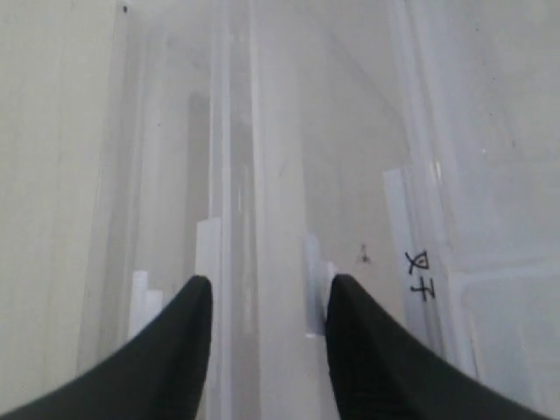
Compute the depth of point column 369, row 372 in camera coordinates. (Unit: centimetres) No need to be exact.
8 centimetres

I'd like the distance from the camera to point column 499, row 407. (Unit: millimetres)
63 millimetres

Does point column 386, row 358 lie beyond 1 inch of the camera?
yes

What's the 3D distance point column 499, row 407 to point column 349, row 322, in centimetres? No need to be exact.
4 centimetres

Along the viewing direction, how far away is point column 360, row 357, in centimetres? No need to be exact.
9 centimetres

